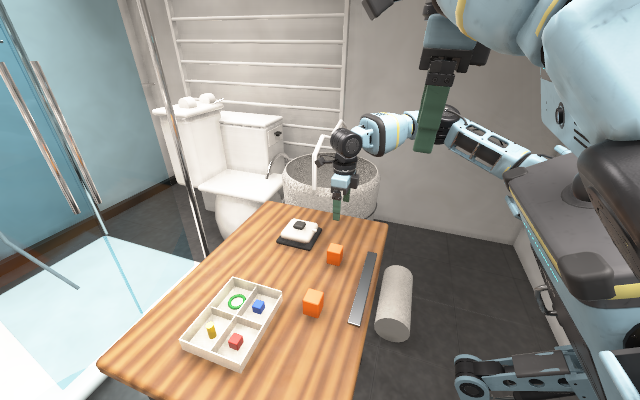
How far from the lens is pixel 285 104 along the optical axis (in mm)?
2196

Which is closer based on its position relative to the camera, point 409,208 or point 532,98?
point 532,98

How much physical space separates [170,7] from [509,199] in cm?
261.7

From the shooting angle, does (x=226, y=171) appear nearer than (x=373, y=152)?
No

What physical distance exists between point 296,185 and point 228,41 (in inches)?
54.84

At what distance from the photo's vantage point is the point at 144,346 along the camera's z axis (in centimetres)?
54.8

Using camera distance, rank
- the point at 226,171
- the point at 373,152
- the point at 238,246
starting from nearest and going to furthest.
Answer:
the point at 373,152 → the point at 238,246 → the point at 226,171

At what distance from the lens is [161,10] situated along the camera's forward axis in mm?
2173

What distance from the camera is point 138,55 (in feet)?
7.911

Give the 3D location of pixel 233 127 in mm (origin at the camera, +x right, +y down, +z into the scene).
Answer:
(-646, -541, 1972)

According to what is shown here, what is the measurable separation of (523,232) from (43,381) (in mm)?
2906

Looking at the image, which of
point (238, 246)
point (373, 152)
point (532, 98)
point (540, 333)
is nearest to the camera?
point (373, 152)

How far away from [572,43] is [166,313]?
2.509ft

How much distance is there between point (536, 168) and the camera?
0.541 metres

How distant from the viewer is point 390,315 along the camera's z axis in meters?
1.338

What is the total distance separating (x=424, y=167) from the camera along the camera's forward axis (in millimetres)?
2061

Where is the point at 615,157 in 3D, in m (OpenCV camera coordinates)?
(0.123, -0.018, 0.110)

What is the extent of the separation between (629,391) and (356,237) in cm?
63.9

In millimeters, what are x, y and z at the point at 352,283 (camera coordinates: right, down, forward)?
(87, 223, 704)

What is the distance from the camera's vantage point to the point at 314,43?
1821 mm

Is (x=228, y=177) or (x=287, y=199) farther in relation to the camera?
(x=228, y=177)

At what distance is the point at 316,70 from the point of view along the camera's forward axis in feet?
6.532

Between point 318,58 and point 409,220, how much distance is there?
1505 mm
